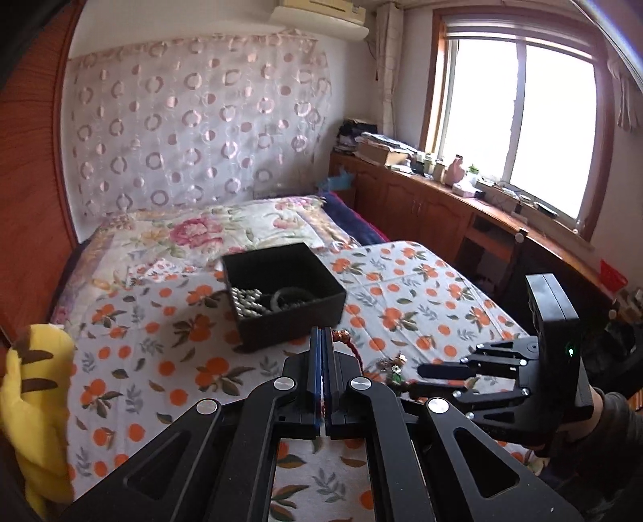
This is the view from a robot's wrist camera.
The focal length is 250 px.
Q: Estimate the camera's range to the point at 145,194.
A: 1.571m
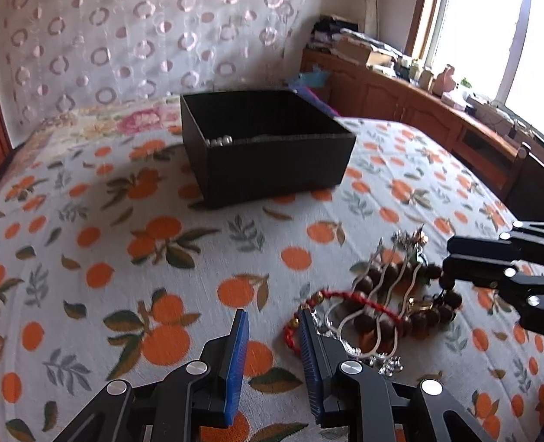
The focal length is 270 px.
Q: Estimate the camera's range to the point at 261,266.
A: 0.172m
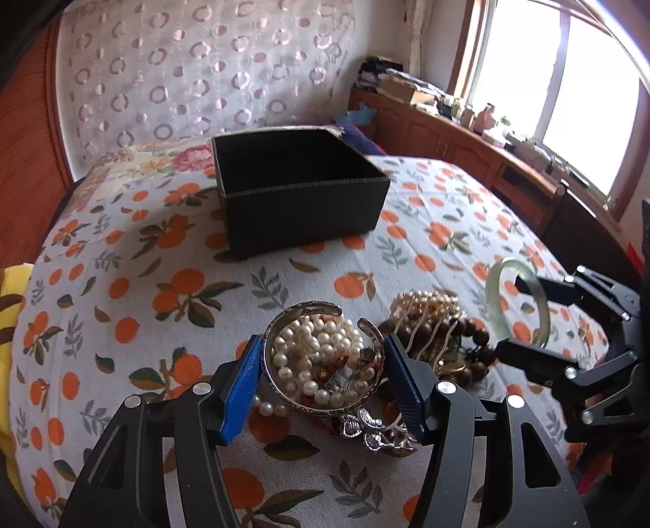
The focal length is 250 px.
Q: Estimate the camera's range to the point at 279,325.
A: 0.131m
